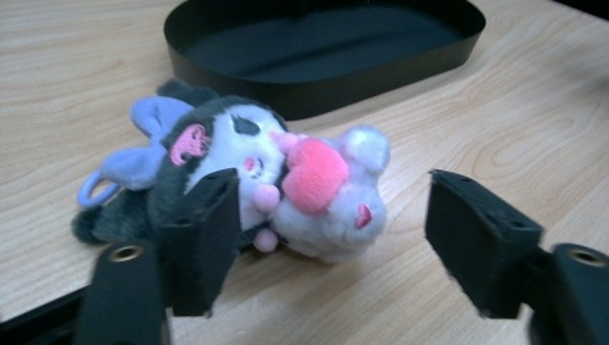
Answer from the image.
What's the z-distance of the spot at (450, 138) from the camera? The camera is 21.5 cm from the spot at (450, 138).
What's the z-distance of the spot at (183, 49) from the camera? The camera is 25.4 cm from the spot at (183, 49).
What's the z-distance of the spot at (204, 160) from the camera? The camera is 11.9 cm from the spot at (204, 160).
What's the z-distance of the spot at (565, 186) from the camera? The camera is 19.3 cm from the spot at (565, 186).
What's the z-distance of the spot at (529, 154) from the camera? The camera is 21.1 cm from the spot at (529, 154).
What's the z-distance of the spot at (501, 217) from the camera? The camera is 7.0 cm from the spot at (501, 217).
